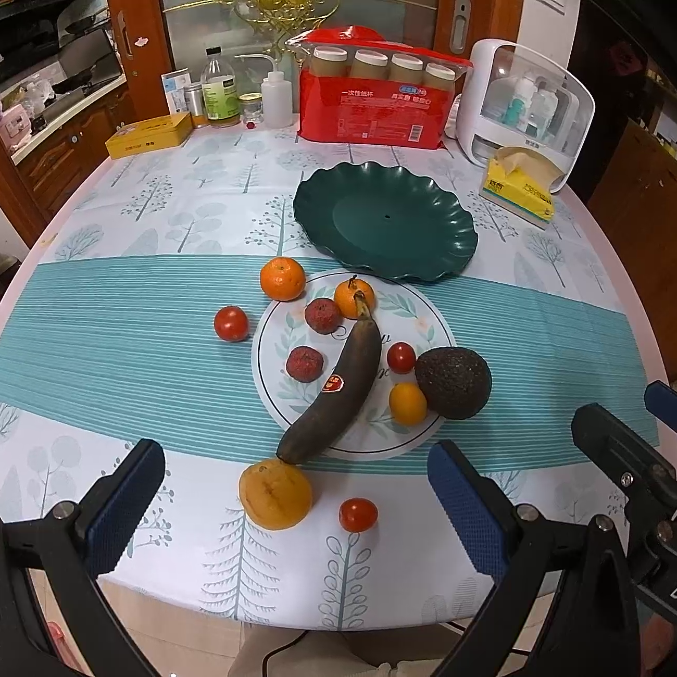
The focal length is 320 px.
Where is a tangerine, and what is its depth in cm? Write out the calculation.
Location: (283, 279)
Edges: (260, 279), (306, 279)
Apparent size = 306 - 260 = 46 px
True size: about 4.5 cm
Distance = focal length * true size / apparent size = 320 * 4.5 / 46 = 31.3 cm
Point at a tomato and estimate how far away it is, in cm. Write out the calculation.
Location: (230, 323)
Edges: (213, 323), (249, 323)
Apparent size = 249 - 213 = 36 px
True size: about 3.2 cm
Distance = focal length * true size / apparent size = 320 * 3.2 / 36 = 28.4 cm
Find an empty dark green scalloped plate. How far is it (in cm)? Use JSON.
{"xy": [386, 219], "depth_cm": 37.4}
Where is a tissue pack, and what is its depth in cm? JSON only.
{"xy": [521, 188], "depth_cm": 36.5}
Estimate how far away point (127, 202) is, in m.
0.432
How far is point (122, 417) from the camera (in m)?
0.267
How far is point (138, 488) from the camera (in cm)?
8.5
